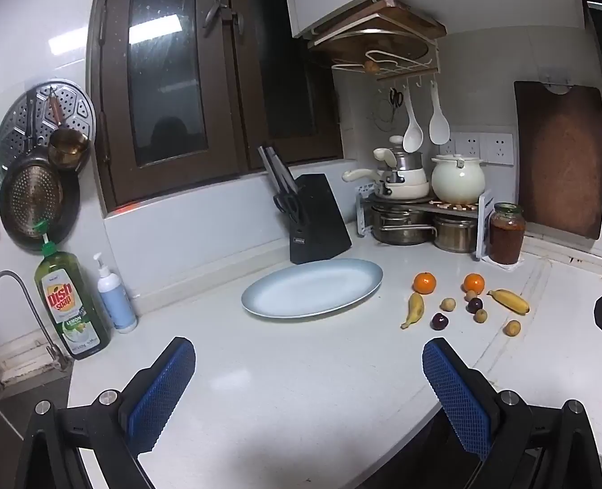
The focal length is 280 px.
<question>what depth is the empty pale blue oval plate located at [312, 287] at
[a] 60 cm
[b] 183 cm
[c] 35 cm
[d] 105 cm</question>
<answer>a</answer>
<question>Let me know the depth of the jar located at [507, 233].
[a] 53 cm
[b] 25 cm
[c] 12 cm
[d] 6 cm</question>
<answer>a</answer>
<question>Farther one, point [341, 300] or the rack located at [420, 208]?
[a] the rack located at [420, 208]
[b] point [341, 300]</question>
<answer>a</answer>
